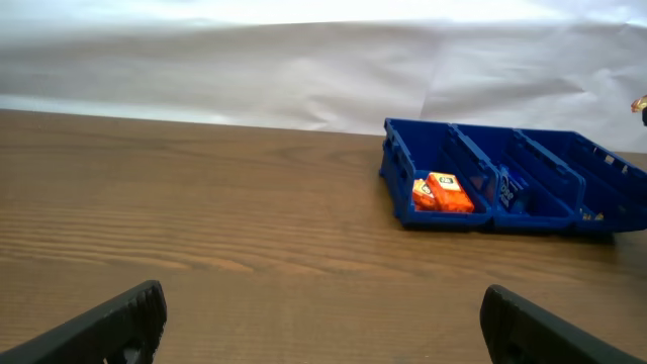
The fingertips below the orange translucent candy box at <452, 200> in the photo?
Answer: Yes
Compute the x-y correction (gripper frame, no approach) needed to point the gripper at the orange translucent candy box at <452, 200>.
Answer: Right 14.0 cm / down 11.3 cm
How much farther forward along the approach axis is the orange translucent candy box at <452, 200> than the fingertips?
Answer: 26.8 cm
